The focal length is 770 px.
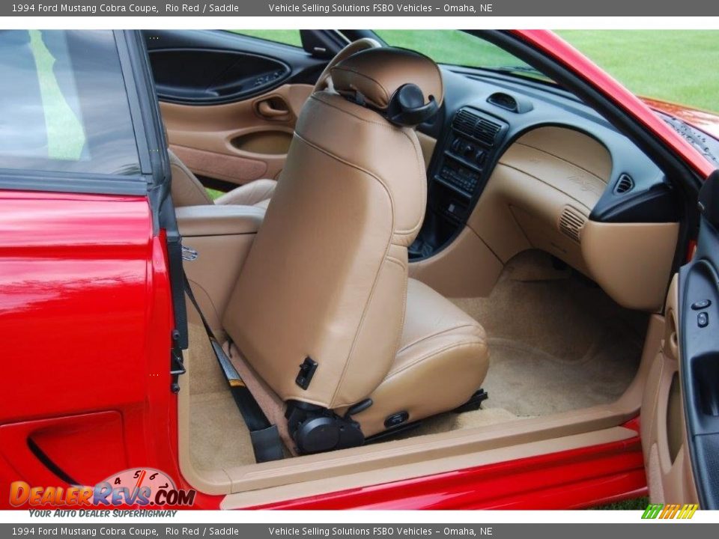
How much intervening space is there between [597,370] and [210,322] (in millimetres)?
1452

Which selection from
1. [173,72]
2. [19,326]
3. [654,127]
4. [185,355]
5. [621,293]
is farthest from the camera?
[173,72]

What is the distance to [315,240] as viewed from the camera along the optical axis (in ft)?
6.19

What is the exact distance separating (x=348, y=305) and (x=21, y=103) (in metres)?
0.82

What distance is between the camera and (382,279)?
1.80 m

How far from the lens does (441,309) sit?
2244 millimetres

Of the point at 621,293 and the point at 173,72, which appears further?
the point at 173,72

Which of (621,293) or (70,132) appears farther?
(621,293)

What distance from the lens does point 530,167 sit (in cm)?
272

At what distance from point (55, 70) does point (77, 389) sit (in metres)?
0.59

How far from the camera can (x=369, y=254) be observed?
1.79 m

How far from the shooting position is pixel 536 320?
9.95ft

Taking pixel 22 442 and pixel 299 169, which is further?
pixel 299 169

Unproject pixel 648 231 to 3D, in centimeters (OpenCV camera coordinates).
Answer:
(81, -11, 214)

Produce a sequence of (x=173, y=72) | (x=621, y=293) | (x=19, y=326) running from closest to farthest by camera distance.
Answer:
(x=19, y=326) < (x=621, y=293) < (x=173, y=72)

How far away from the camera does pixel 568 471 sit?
1.99 m

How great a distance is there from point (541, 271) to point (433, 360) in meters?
1.17

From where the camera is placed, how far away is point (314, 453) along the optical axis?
1930mm

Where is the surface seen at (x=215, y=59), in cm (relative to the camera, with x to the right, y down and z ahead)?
(-72, -104, 382)

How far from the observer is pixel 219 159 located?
382 centimetres

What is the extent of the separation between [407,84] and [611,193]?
2.69 feet

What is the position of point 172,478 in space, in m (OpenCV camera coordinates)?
(-0.38, 0.42, 1.56)

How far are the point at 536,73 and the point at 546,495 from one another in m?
1.67
